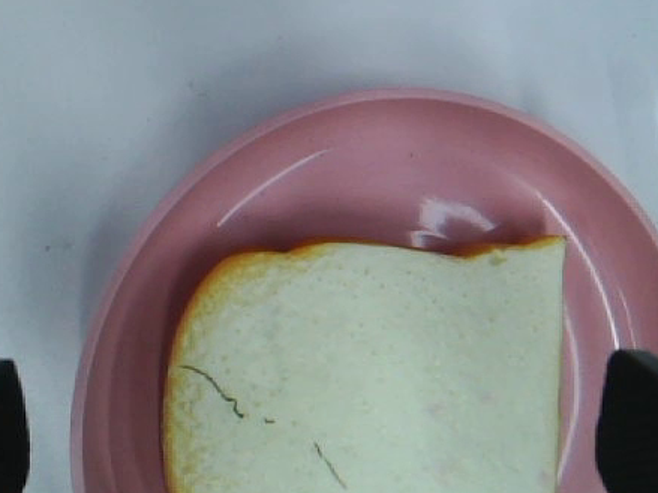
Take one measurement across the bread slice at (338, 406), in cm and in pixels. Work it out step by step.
Actual span ≈ 13.4 cm
Endpoints: (164, 411), (558, 400)
Span in the image = √((558 − 164)² + (411 − 400)²) = 394 px
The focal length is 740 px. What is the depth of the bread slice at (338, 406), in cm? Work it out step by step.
Depth = focal length × actual span ÷ span in the image = 740 × 13.4 ÷ 394 = 25.2 cm
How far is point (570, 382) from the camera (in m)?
0.276
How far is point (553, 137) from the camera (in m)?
0.253
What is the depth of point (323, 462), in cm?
23.5
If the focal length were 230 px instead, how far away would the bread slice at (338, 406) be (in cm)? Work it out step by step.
Depth = focal length × actual span ÷ span in the image = 230 × 13.4 ÷ 394 = 7.8 cm
